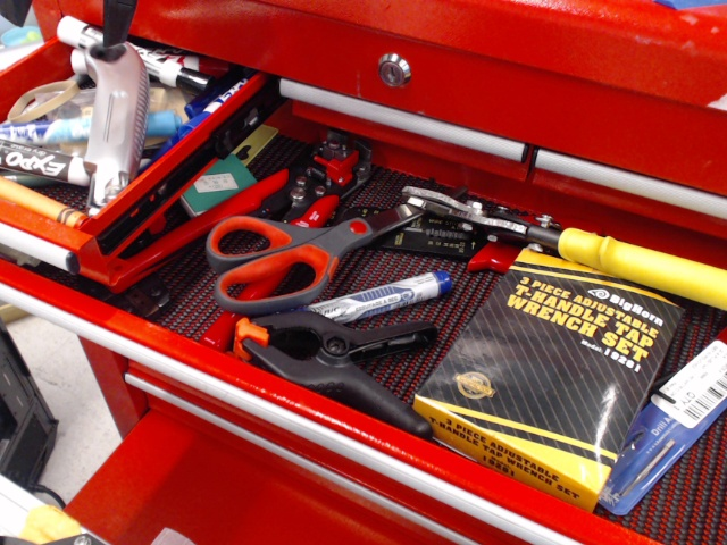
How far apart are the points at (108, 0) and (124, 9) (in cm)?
0.9
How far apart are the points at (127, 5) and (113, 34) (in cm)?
2.4
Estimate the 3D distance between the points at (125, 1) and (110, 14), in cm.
1.3
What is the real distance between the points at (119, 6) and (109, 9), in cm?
0.6
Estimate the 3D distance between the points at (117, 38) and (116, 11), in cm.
1.9
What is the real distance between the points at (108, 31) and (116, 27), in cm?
0.6
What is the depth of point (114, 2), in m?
0.355
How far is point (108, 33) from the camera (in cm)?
37.3
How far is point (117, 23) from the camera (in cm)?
36.6
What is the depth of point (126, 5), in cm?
35.6
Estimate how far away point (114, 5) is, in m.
0.356
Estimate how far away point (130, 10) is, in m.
0.360
